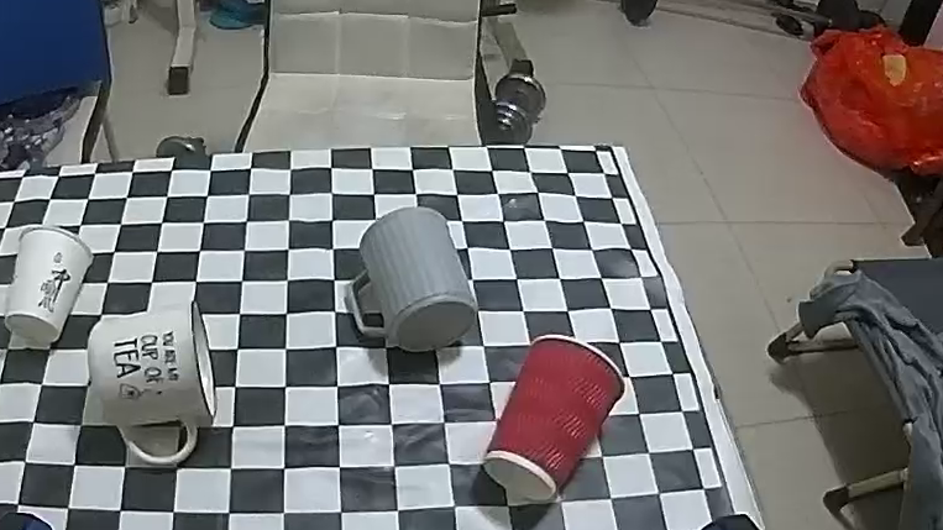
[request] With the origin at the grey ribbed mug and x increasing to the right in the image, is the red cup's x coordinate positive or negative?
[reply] positive
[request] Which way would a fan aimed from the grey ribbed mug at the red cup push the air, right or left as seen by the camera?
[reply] right
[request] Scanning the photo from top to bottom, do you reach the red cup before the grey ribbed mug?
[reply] no
